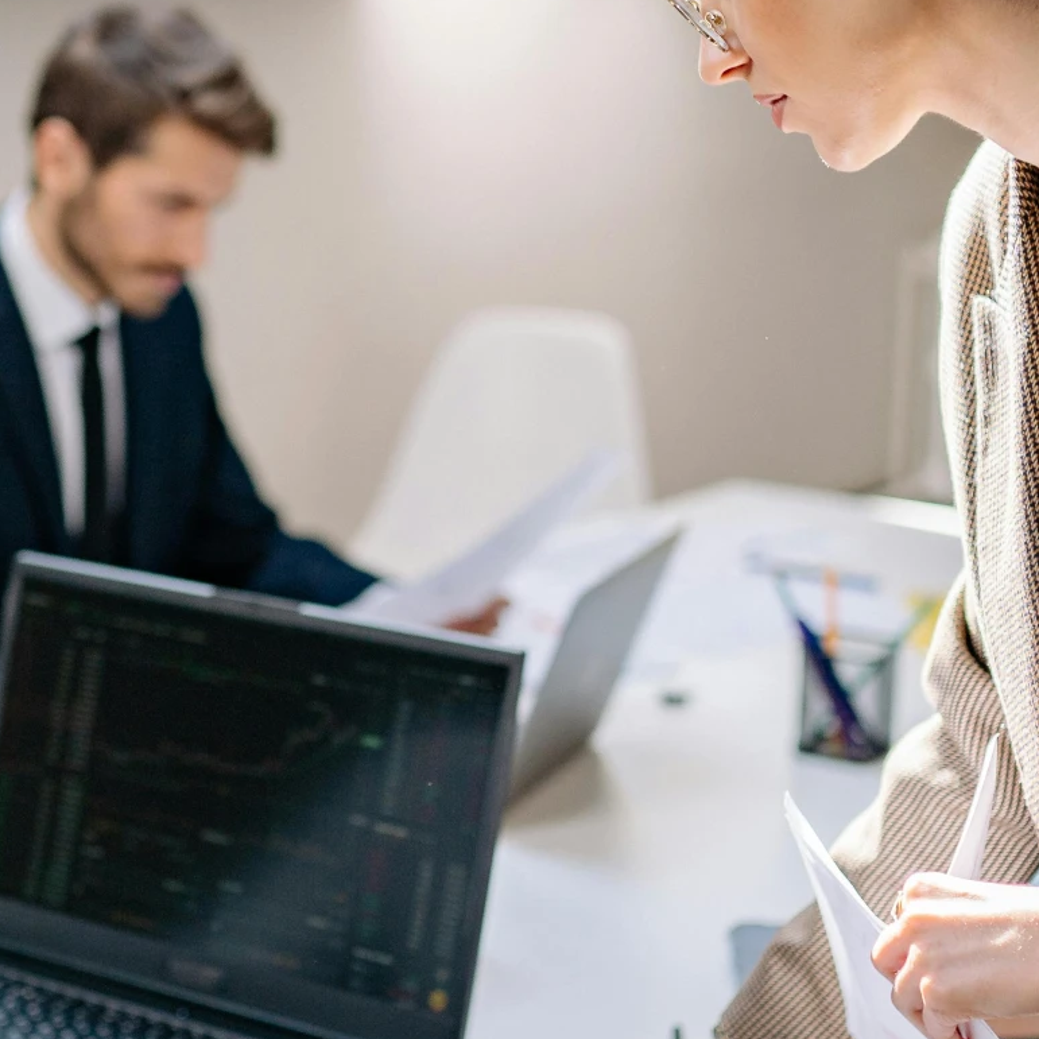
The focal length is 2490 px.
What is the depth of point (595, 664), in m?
2.301
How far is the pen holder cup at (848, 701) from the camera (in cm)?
228.1
